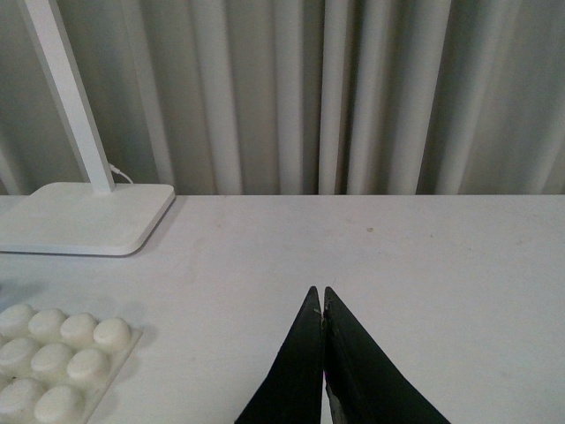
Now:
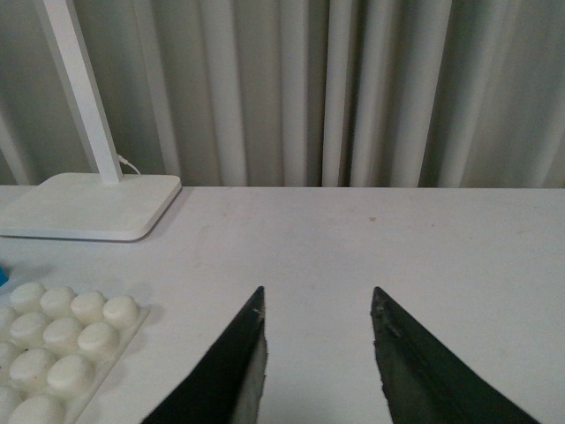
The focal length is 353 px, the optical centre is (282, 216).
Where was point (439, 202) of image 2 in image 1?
[437, 211]
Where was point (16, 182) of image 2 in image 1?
[6, 190]
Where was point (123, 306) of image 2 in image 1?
[113, 330]
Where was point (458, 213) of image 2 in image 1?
[457, 222]
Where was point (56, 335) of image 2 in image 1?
[44, 363]
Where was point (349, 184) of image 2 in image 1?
[346, 191]
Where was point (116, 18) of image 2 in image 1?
[105, 23]
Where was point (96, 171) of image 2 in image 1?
[87, 181]
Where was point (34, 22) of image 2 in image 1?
[20, 27]
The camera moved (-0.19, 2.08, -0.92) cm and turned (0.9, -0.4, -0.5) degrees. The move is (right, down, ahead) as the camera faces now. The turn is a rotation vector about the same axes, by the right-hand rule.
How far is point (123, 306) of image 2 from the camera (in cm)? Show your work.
Match in image 1: (113, 330)
Lens distortion: small
Corrected for the turn = (113, 330) rotated by (-0.9, 0.4, 0.5) degrees = (114, 334)
Parallax in y = 334 - 306 = 28 px
Pixels from centre = 334 - 216 = 118 px
Depth = (focal length · move down - pixels from centre · move ahead) / parallax = (353 · 2.08 - 118 · (-0.92)) / 28 = (734.24 - (-108.56)) / 28 = 842.8 / 28 = 30.1 cm
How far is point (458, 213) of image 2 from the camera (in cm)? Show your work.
Match in image 1: (457, 222)
Lens distortion: small
Corrected for the turn = (457, 222) rotated by (-0.9, 0.4, 0.5) degrees = (460, 229)
Parallax in y = 229 - 213 = 16 px
Pixels from centre = 229 - 216 = 13 px
Depth = (focal length · move down - pixels from centre · move ahead) / parallax = (353 · 2.08 - 13 · (-0.92)) / 16 = (734.24 - (-11.96)) / 16 = 746.2 / 16 = 46.6 cm
